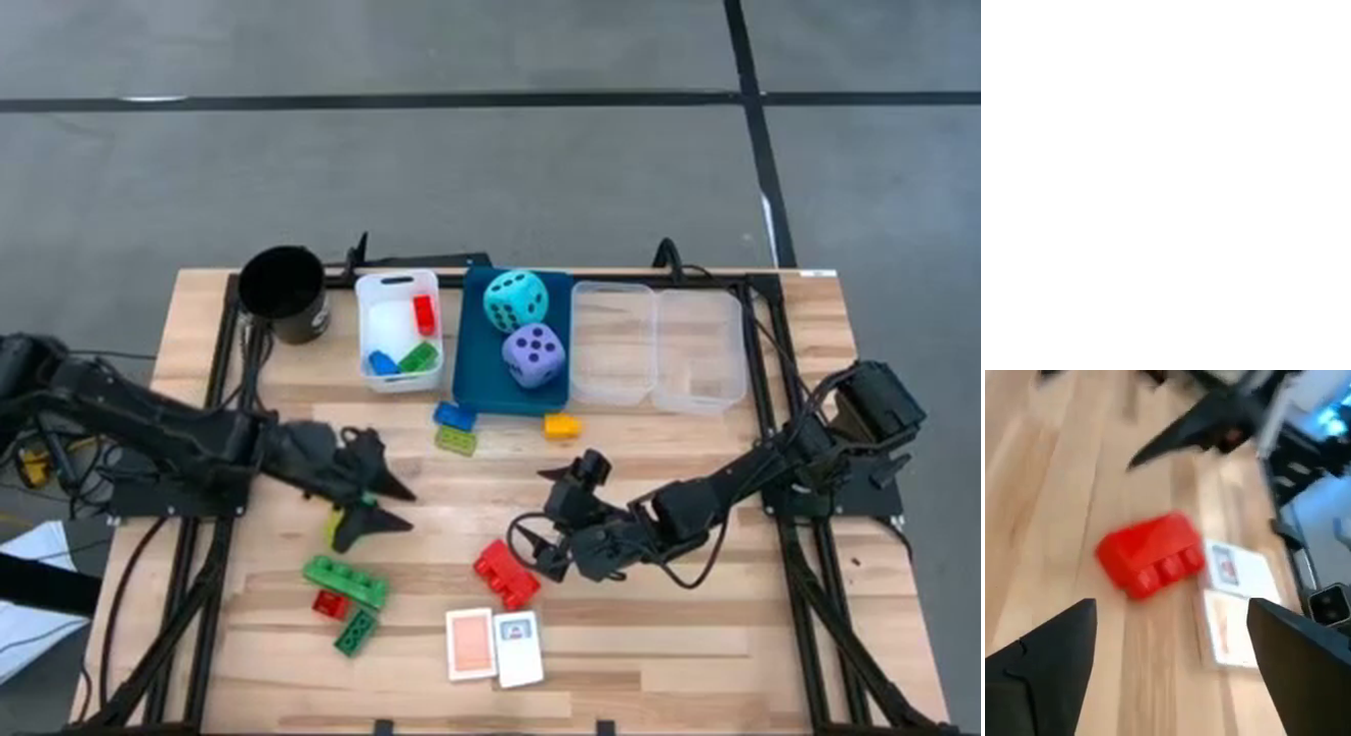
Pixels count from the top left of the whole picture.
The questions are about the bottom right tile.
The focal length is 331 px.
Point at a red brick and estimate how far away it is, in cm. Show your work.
Pixel: (1151, 555)
Edge pixels: (1137, 524), (1167, 585)
Apparent size = sqrt((1167 - 1137)**2 + (585 - 524)**2) = 68 px
True size ~ 5.8 cm
Distance = focal length * true size / apparent size = 331 * 5.8 / 68 = 28.2 cm
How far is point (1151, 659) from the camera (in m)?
0.251
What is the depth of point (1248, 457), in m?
0.552
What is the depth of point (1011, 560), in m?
0.237
